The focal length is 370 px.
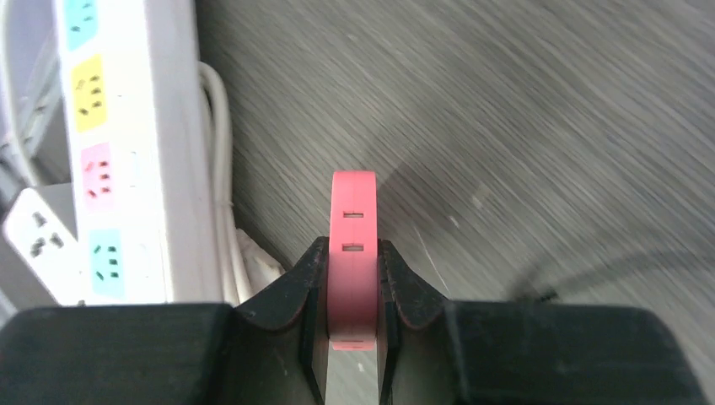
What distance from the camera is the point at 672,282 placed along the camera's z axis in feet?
0.51

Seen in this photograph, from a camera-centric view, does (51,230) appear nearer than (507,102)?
No

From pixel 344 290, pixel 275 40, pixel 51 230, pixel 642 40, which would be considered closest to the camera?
pixel 344 290

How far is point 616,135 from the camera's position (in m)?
0.15

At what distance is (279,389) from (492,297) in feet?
0.47

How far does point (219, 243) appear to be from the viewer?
184 millimetres

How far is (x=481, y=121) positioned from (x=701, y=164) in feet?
0.28

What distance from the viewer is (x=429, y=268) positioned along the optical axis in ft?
0.62

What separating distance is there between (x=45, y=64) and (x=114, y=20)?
0.465 feet

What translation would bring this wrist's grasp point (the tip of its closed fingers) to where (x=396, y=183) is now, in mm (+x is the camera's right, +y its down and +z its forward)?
(23, -29, 37)

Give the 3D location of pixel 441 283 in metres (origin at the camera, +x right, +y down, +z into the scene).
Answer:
(0.043, 0.041, 0.187)

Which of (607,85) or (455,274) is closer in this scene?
(607,85)

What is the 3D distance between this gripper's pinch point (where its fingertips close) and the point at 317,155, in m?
0.07

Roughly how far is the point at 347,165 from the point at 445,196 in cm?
5.3

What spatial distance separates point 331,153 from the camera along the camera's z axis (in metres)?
0.20

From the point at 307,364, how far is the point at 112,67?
0.16 m

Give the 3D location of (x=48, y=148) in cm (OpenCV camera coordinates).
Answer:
(-22.8, -4.2, 26.6)

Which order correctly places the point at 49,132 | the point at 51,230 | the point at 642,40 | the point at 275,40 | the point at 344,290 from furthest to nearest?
the point at 49,132, the point at 51,230, the point at 275,40, the point at 642,40, the point at 344,290

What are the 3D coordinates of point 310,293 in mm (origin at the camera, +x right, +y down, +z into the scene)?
(-12, 22, 93)

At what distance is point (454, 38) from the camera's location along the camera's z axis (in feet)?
0.55

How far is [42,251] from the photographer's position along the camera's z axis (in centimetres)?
23.4

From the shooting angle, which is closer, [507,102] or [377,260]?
[377,260]

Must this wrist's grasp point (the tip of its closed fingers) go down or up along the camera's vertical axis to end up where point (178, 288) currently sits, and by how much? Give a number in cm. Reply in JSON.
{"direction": "down", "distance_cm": 1.9}

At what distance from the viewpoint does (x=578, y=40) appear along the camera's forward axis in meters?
0.15

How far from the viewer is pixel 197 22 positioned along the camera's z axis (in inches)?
8.21

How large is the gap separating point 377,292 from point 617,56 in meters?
0.14

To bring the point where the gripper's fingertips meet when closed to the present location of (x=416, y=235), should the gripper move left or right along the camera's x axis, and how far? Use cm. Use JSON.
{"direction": "right", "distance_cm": 3.3}
